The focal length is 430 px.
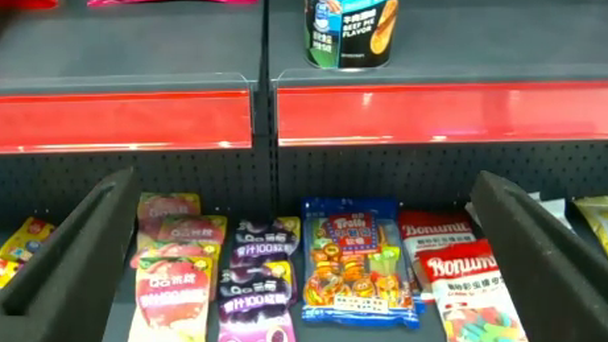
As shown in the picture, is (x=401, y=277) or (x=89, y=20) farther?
(x=401, y=277)

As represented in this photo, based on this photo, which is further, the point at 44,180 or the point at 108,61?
the point at 44,180

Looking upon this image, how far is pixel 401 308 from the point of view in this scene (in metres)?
0.59

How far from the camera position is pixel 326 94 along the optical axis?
0.29 metres

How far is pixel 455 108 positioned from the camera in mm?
301

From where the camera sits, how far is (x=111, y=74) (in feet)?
1.00

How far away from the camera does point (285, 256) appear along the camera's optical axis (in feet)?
2.22

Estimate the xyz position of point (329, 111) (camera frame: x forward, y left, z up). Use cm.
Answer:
(29.4, -1.7, 3.9)

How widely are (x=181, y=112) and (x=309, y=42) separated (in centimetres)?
10.7

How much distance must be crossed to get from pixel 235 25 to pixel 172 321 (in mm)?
406

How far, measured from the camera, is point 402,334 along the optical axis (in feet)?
1.93

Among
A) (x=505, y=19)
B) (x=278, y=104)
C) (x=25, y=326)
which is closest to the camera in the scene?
(x=25, y=326)

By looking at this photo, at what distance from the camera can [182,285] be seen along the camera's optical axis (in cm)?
60.5

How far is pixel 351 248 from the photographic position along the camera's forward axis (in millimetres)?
669

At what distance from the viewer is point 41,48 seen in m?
0.35

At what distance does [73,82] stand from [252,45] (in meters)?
0.14

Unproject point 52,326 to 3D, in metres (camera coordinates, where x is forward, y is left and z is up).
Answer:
(0.069, 0.043, -0.027)

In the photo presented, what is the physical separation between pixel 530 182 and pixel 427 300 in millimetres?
320

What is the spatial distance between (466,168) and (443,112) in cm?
49.0

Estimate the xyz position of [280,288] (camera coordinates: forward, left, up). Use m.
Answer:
(0.631, 0.034, -0.177)

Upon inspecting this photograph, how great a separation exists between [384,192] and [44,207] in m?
0.61

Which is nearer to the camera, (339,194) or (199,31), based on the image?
(199,31)

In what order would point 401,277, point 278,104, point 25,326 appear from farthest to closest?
point 401,277, point 278,104, point 25,326
